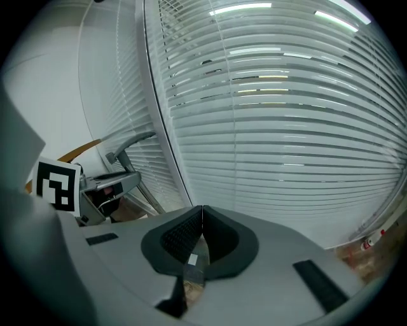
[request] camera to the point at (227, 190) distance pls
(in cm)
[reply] 26
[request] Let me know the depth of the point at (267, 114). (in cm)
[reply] 14
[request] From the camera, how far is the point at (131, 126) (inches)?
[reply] 11
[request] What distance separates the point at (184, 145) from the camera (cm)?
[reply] 24
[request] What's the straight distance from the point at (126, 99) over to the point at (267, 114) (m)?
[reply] 0.41
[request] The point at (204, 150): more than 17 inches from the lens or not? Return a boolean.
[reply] false
